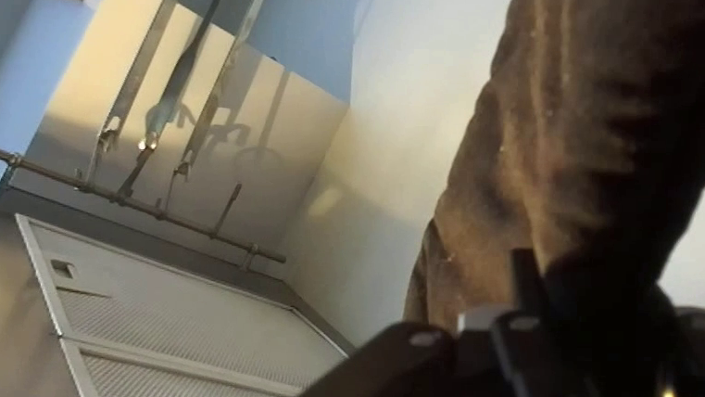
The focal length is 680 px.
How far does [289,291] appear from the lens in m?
0.865

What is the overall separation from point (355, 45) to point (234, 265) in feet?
1.217

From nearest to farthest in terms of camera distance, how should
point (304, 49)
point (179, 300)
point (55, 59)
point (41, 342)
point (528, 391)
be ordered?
point (528, 391)
point (41, 342)
point (179, 300)
point (55, 59)
point (304, 49)

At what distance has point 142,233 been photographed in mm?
799

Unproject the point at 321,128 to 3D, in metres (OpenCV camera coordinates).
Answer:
(-0.039, -0.094, 0.940)

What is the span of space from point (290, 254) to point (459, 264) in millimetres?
754

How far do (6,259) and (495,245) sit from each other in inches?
17.85

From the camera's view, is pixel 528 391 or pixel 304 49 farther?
pixel 304 49

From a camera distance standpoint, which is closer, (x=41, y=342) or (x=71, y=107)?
(x=41, y=342)

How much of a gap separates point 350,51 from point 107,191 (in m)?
0.409

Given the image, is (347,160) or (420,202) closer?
(420,202)

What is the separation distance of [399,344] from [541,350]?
0.024m

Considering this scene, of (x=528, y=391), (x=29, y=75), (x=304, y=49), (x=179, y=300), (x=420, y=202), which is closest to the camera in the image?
(x=528, y=391)

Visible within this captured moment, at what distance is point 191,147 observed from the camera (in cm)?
81.6

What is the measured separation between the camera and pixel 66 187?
762 mm

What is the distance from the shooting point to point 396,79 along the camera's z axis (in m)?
0.887

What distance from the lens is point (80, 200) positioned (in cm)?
76.6

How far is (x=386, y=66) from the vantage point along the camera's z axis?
0.919m

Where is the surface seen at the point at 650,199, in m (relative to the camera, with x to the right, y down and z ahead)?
(0.053, 0.000, 0.116)

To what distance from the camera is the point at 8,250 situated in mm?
545

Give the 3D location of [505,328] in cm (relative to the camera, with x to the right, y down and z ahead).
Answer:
(2.8, 2.4, 12.3)

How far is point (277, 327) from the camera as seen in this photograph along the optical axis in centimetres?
67.0

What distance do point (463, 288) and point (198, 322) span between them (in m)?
0.433
